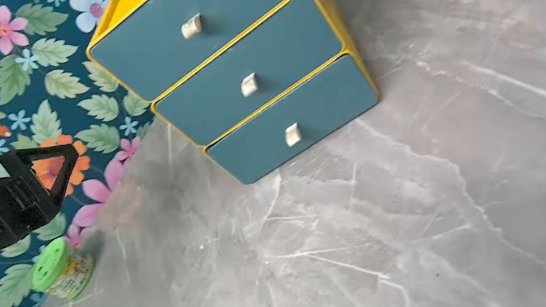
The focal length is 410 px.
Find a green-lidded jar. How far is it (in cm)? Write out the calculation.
Pixel: (64, 269)
Edge pixels: (38, 257), (85, 288)
Apparent size = sqrt((85 - 38)**2 + (288 - 257)**2) = 56 px
Physical size ~ 8.2 cm
Depth = focal length * physical size / apparent size = 410 * 8.2 / 56 = 60.0 cm
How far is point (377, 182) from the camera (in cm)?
38.3
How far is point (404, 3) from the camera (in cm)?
52.1
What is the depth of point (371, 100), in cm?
43.5
